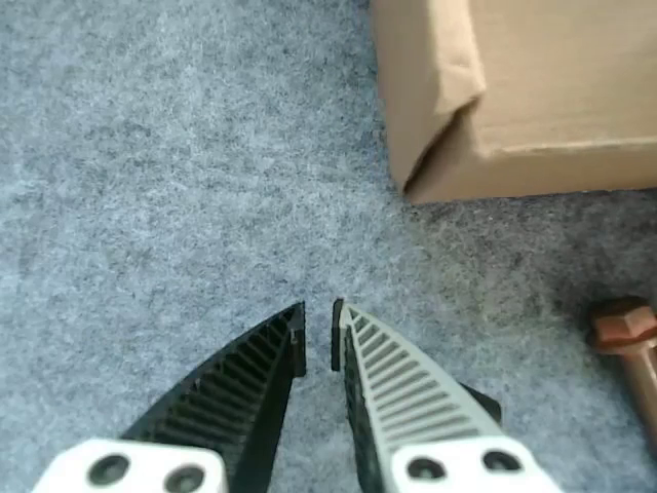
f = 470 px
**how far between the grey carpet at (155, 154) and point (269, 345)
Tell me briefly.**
Close to 62mm.

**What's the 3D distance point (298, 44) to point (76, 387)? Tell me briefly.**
Roughly 111mm.

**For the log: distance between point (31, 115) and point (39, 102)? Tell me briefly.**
Roughly 4mm.

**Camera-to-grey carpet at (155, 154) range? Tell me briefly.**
Maybe 127mm.

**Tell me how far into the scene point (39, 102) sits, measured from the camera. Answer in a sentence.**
Its depth is about 129mm.

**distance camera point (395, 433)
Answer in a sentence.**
It's 85mm away.

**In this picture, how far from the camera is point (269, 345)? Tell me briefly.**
107mm.

